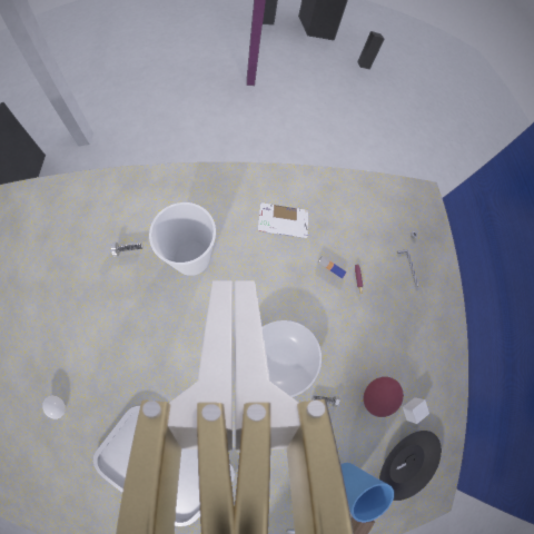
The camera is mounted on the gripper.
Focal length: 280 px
Question: Which way is the battery located at (332, 267) from the gripper, left or right?
(A) left
(B) right
Answer: (B)

Question: please estimate depth for the bolt located at (330, 401)
(A) 0.130 m
(B) 0.224 m
(C) 0.076 m
(D) 0.385 m
Answer: (D)

Question: Along the approach axis only, how far from the fingertips to the bolt located at (124, 248)?
(A) 0.139 m
(B) 0.282 m
(C) 0.570 m
Answer: (B)

Question: Lateral offset direction of the cup located at (184, 237) relative to the TCP: left or right?
(A) right
(B) left
Answer: (B)

Question: Need the left-right offset of the bowl located at (292, 356) wrt the fingertips.
(A) left by 0.089 m
(B) right by 0.089 m
Answer: (B)

Question: Please say if the card located at (283, 220) is on the left or right of the tool.
(A) right
(B) left
Answer: (A)

Question: What's the forward offset of the bowl located at (292, 356) from the fingertips along the tool axis?
(A) 0.242 m
(B) 0.161 m
Answer: (B)

Question: How far in front of the tool tip does the plug located at (358, 278) sit along the tool axis, ignoring sideways offset?
(A) 0.395 m
(B) 0.608 m
(C) 0.256 m
(D) 0.938 m
Answer: (C)

